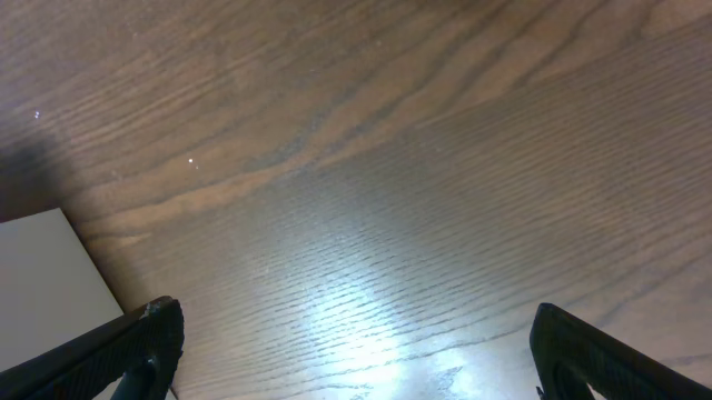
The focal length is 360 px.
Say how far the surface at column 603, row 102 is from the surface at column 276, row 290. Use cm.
25.9cm.
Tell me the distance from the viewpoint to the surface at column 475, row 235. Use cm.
25.2cm.
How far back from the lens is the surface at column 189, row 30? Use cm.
24.4cm.
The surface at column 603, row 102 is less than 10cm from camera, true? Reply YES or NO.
NO.
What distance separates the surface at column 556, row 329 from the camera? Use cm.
8.2cm.
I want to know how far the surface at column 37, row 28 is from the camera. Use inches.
10.1in.
